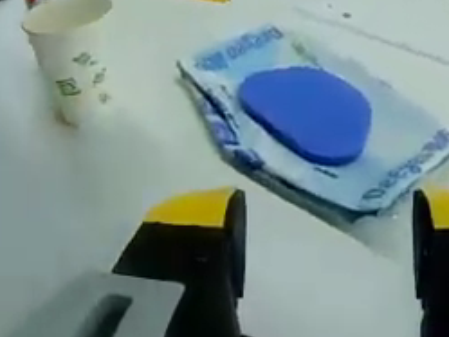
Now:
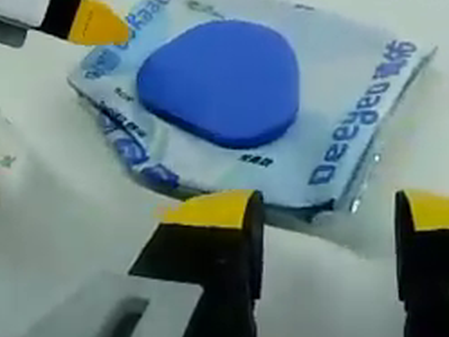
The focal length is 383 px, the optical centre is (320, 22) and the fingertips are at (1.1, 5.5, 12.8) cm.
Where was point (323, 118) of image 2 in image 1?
[382, 160]
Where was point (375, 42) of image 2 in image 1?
[431, 126]
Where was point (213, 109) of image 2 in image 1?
[299, 127]
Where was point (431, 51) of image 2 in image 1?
out of view
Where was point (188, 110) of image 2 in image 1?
[279, 121]
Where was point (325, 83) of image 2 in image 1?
[389, 140]
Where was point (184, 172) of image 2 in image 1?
[269, 162]
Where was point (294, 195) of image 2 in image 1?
[350, 200]
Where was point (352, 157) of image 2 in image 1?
[398, 189]
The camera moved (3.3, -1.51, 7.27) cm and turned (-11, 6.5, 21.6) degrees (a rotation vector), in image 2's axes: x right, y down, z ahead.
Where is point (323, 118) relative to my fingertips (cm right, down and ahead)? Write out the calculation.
Match in image 1: (382, 160)
Lens distortion: too large to triangulate
Depth ≈ 16.8 cm
Right of the camera = (x − centre x) × depth ÷ focal length = (323 − 320) × 16.8 ÷ 383 = 0.1 cm
Down from the camera = (y − centre y) × depth ÷ focal length = (118 − 22) × 16.8 ÷ 383 = 4.2 cm
Offset = (right, down, depth) − fingertips = (0.1, 4.2, 16.8) − (1.1, 5.5, 12.8) = (-1.0, -1.3, 4.0) cm
Would closing now pinch that exact spot? no
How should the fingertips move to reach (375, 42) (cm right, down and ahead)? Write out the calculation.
Match in image 1: (431, 126)
Lens distortion: too large to triangulate
Depth ≈ 20.3 cm
Right of the camera = (x − centre x) × depth ÷ focal length = (375 − 320) × 20.3 ÷ 383 = 2.9 cm
Down from the camera = (y − centre y) × depth ÷ focal length = (42 − 22) × 20.3 ÷ 383 = 1.1 cm
Offset = (right, down, depth) − fingertips = (2.9, 1.1, 20.3) − (1.1, 5.5, 12.8) = (1.8, -4.4, 7.5) cm
Would closing now pinch that exact spot? no
